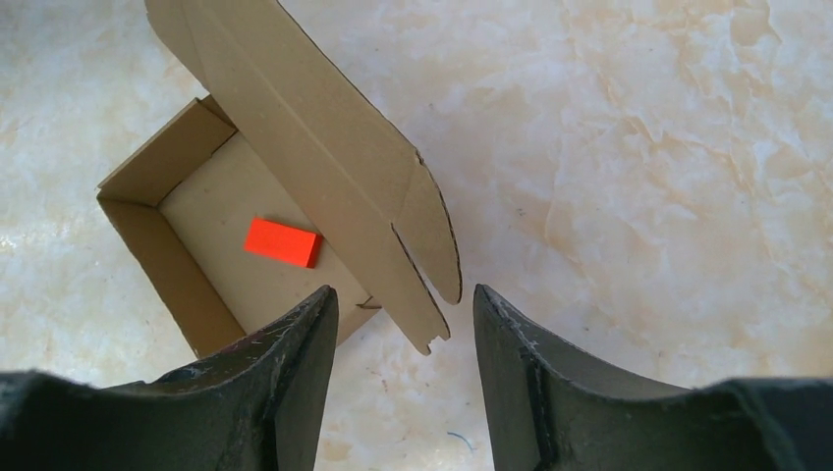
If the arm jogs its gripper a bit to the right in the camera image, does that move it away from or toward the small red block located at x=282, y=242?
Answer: away from
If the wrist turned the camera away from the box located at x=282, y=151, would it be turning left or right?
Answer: right
